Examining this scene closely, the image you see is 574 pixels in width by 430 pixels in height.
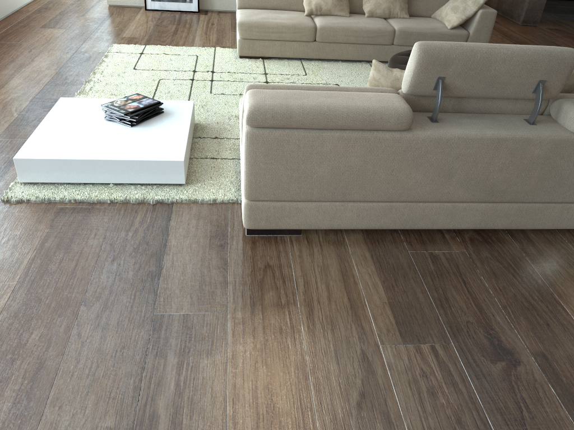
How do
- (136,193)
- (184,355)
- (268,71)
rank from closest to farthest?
(184,355), (136,193), (268,71)

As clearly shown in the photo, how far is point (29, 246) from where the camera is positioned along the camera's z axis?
7.68 ft

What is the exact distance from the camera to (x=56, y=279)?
7.10ft

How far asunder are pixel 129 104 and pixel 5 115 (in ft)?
3.47

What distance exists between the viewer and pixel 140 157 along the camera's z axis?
108 inches

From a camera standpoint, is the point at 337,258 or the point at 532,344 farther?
the point at 337,258

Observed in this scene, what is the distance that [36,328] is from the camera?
6.34ft

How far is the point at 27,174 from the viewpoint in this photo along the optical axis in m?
2.72

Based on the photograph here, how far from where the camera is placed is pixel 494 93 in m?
2.41

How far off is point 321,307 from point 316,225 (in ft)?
1.67

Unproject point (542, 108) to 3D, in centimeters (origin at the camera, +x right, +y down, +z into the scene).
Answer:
(131, -55, 255)

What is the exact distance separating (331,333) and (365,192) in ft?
2.45

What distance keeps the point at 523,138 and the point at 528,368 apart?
106 cm

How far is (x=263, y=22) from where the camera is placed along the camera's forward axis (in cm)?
478

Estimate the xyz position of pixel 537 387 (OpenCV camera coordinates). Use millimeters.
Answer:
(935, 642, 1852)

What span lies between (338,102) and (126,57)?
3217 mm

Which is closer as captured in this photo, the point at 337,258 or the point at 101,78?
the point at 337,258

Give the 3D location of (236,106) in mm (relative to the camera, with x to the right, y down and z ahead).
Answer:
(-395, -858, 3911)

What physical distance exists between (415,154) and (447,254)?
555mm

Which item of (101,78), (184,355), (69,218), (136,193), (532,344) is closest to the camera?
(184,355)

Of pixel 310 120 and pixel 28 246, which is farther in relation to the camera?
pixel 28 246

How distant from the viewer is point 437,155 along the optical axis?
7.68 feet

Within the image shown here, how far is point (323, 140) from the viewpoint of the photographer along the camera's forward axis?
7.36 ft
